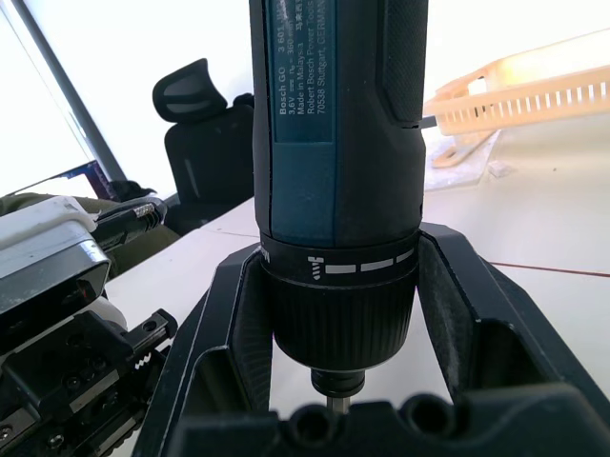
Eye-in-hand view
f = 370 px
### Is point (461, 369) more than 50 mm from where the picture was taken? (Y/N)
Y

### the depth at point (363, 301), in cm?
about 7.8 cm

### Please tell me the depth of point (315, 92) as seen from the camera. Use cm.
about 6.6 cm

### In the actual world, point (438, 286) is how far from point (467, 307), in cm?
about 1.3 cm

